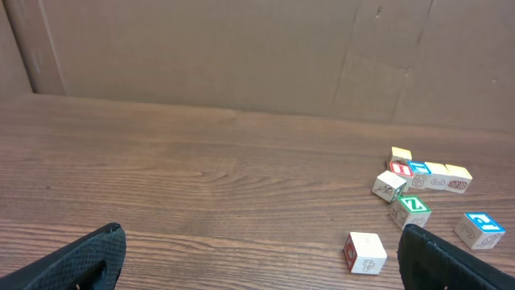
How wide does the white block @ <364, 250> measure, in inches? 1.6 in.
